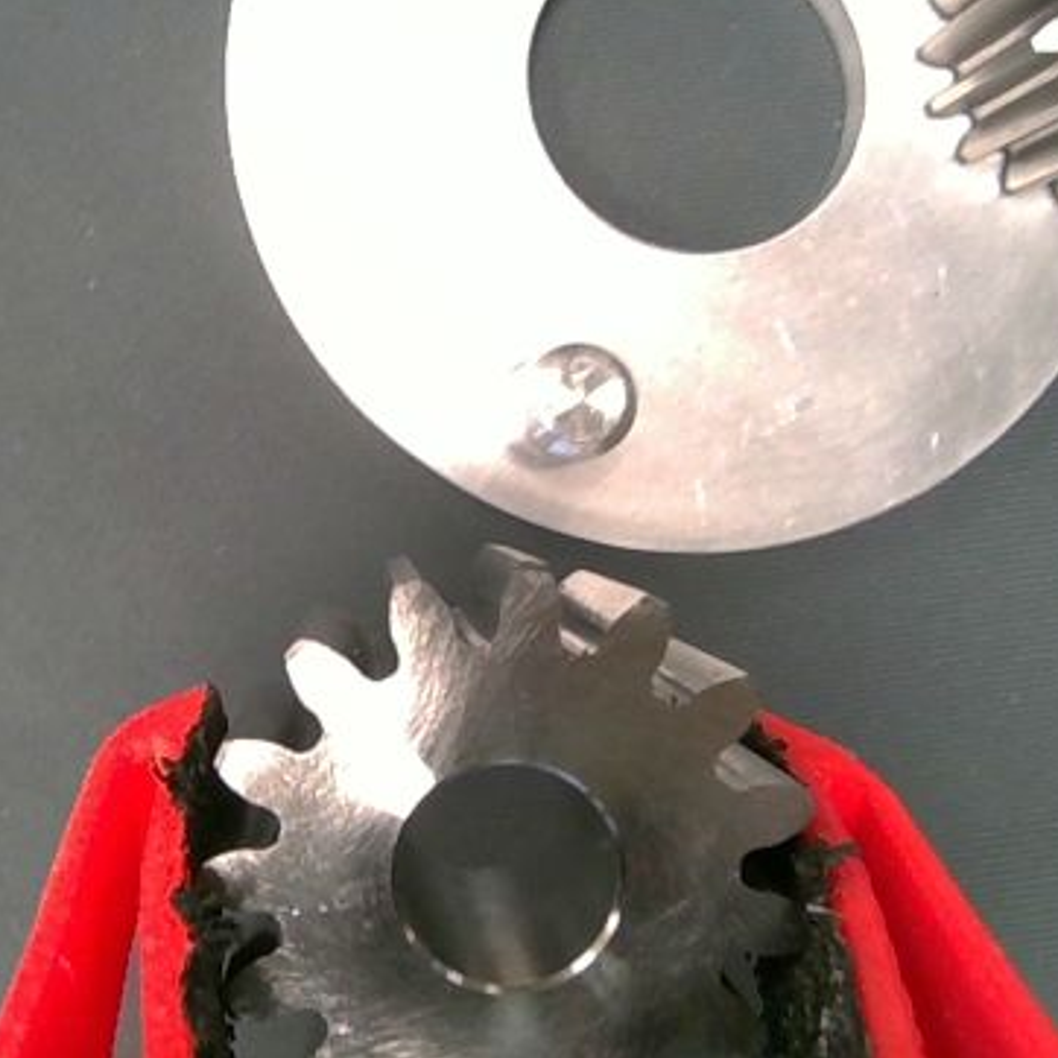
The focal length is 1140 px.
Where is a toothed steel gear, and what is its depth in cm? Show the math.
Location: (507, 881)
Edge pixels: (226, 853), (746, 853)
Size in pixels = 746 - 226 = 520 px
True size ≈ 3.5 cm
Distance from the camera = focal length × true size / size in pixels = 1140 × 3.5 / 520 = 7.7 cm
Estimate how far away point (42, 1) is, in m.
0.166
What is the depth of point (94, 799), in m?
0.077
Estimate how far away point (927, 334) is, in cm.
16.5
